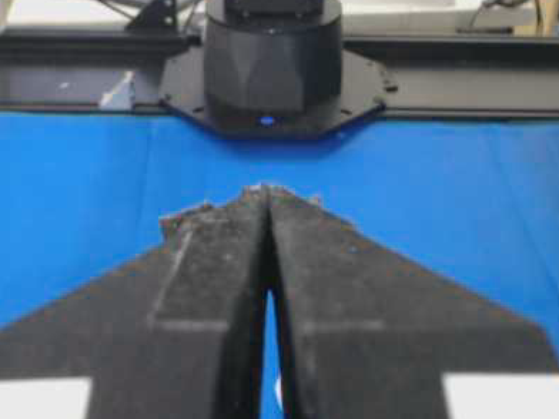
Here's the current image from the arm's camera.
Prompt: Quick one: depth of the spot at <482, 114> in cm?
Response: 77.5

Prompt: So how far is the spot at <447, 13> from the spot at <462, 16> in cm?
Response: 2.3

Prompt: So how much further back is the spot at <506, 53> than the spot at <418, 130>, then in cm?
Response: 14.3

Prompt: Looking at this photo, what's the depth of the spot at <409, 124> in cm?
Response: 76.2

Prompt: Is it the case that the spot at <522, 61> lies farther from the camera than the spot at <462, 16>? Reply YES or NO.
Response: NO

